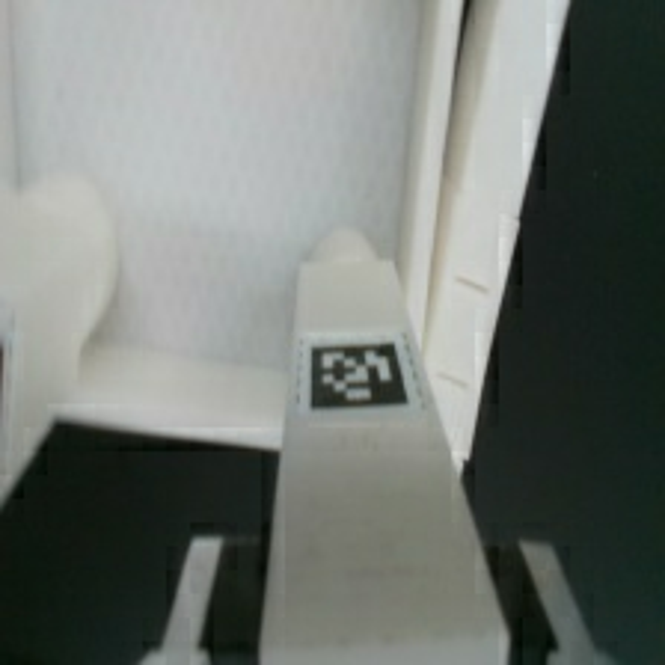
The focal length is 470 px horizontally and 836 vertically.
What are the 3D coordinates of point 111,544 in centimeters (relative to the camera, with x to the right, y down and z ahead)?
(-9.8, 5.3, 20.4)

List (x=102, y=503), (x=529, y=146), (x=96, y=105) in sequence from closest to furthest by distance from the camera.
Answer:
(x=529, y=146) → (x=96, y=105) → (x=102, y=503)

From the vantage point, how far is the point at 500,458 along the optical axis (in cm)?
20.1

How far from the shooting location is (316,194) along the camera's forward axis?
6.94 inches

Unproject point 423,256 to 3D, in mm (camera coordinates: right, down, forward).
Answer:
(28, -13, 154)

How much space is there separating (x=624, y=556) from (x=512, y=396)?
0.239 feet

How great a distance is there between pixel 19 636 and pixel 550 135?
0.257 m

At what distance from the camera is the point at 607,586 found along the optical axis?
0.216 metres

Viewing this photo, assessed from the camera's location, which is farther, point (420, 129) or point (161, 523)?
point (161, 523)

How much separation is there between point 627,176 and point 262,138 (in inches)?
5.47

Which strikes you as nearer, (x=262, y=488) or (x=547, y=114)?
(x=547, y=114)

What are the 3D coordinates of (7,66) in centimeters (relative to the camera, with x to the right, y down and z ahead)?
(-11.4, -5.1, 16.2)

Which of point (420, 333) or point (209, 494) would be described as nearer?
point (420, 333)

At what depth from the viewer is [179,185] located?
174mm

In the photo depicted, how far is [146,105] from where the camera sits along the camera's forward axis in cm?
16.8

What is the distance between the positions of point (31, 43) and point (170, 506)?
0.366 ft

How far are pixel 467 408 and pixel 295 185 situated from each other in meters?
0.077

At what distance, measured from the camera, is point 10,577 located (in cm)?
20.6

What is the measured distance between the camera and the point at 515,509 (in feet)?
0.677

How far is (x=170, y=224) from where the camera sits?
17.7 cm

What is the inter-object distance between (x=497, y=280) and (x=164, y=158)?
0.120 metres

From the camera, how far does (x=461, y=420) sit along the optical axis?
6.49 inches

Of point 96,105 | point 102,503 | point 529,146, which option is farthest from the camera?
point 102,503
